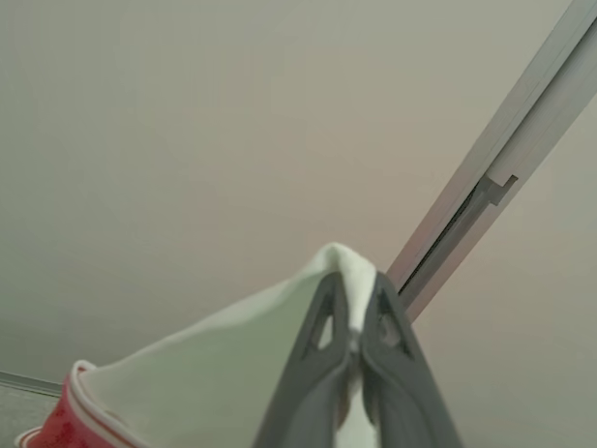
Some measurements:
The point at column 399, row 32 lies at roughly 36.7 cm from the camera.
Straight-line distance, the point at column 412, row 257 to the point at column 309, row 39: 22.7 cm.
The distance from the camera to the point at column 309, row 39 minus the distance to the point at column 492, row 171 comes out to -5.8 cm.
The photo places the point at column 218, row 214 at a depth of 44.3 cm.
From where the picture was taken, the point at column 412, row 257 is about 47.2 cm away.
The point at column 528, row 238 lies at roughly 46.2 cm from the camera.
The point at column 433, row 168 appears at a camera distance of 42.2 cm.
